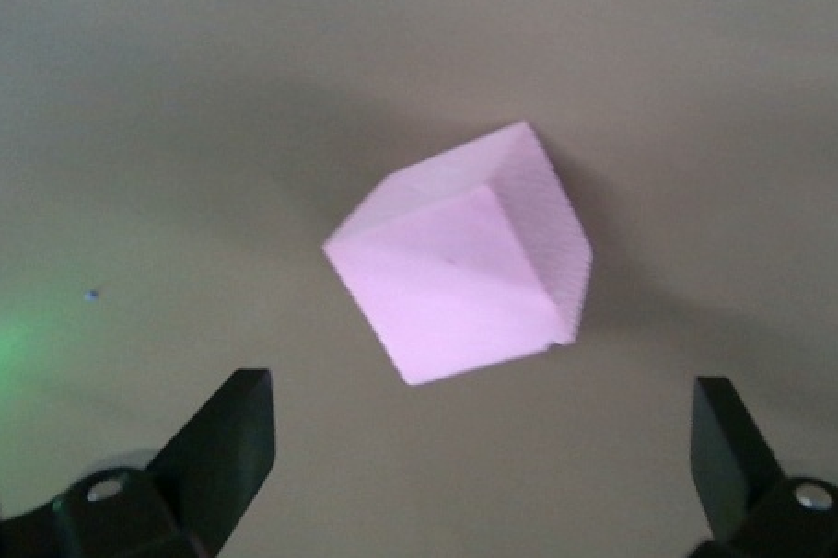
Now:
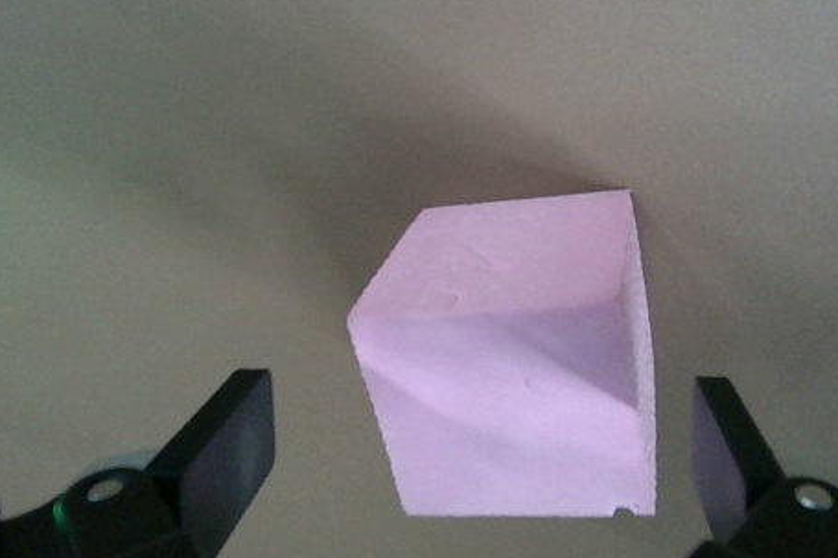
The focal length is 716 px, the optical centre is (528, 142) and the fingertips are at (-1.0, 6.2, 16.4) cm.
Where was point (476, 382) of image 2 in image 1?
[421, 269]
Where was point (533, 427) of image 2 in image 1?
[470, 294]
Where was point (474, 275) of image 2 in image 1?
[408, 200]
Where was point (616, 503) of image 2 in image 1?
[546, 339]
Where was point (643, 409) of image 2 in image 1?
[547, 266]
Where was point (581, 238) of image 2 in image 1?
[485, 157]
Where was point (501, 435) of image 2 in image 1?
[452, 306]
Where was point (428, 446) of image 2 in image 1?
[406, 327]
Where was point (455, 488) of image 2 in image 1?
[435, 355]
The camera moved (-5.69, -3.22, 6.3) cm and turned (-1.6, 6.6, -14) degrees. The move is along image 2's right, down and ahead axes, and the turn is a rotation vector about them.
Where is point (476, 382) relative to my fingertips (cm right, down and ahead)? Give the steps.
Match in image 1: (421, 269)
Lens distortion: small
Without the rotation = (421, 269) rotated by (1.6, -6.6, 14) degrees = (310, 211)
Parallax in y = 211 − 382 = -171 px
Pixels from centre = 211 − 142 = 69 px
Depth = (focal length × move down − pixels from centre × move ahead) / parallax = (716 × (-3.22) − 69 × 6.3) / (-171) = (-2305.52 − 434.7) / (-171) = -2740.22 / (-171) = 16.0 cm
Right of the camera = (x − centre x) × depth / focal length = (476 − 528) × 16.0 / 716 = -1.2 cm
Down from the camera = (y − centre y) × depth / focal length = (382 − 142) × 16.0 / 716 = 5.4 cm
Offset = (right, down, depth) − fingertips = (-1.2, 5.4, 16.0) − (-1.0, 6.2, 16.4) = (-0.2, -0.8, -0.4) cm
Between the fingers? yes
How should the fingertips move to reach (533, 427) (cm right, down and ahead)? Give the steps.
Match in image 1: (470, 294)
Lens distortion: small
Without the rotation = (470, 294) rotated by (1.6, -6.6, 14) degrees = (354, 247)
Parallax in y = 247 − 427 = -180 px
Pixels from centre = 247 − 142 = 105 px
Depth = (focal length × move down − pixels from centre × move ahead) / parallax = (716 × (-3.22) − 105 × 6.3) / (-180) = (-2305.52 − 661.5) / (-180) = -2967.02 / (-180) = 16.5 cm
Right of the camera = (x − centre x) × depth / focal length = (533 − 528) × 16.5 / 716 = 0.1 cm
Down from the camera = (y − centre y) × depth / focal length = (427 − 142) × 16.5 / 716 = 6.6 cm
Offset = (right, down, depth) − fingertips = (0.1, 6.6, 16.5) − (-1.0, 6.2, 16.4) = (1.1, 0.4, 0.1) cm
Between the fingers? yes
